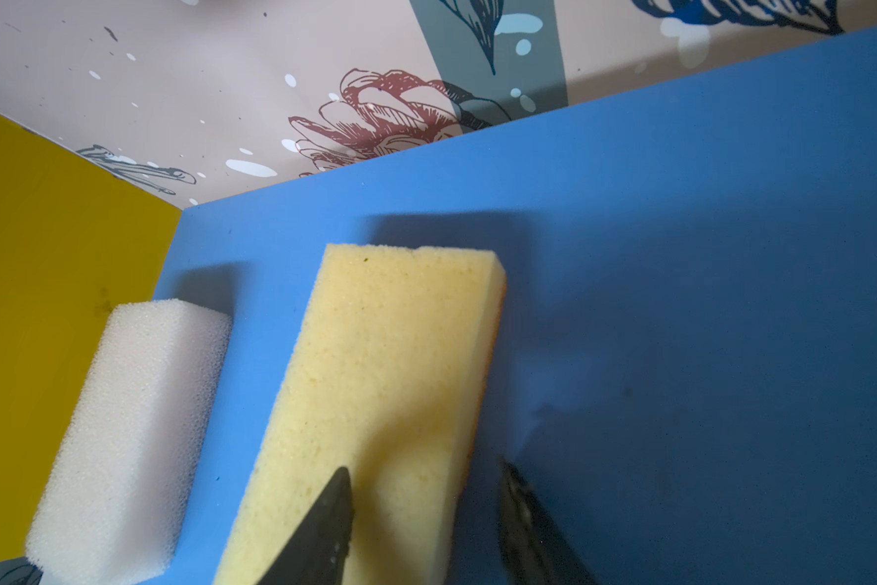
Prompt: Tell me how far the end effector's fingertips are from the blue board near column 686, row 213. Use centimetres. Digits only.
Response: 10.6

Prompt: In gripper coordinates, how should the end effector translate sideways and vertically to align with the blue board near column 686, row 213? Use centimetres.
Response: right: 7.8 and up: 6.3

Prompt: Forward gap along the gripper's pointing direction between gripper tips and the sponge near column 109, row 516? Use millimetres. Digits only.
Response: 21

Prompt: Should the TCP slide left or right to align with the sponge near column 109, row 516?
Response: left

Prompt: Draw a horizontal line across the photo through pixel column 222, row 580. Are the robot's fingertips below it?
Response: no

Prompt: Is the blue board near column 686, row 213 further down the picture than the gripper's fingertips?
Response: no

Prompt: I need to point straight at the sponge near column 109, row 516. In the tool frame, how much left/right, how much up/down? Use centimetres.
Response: left: 12.7 and down: 4.8

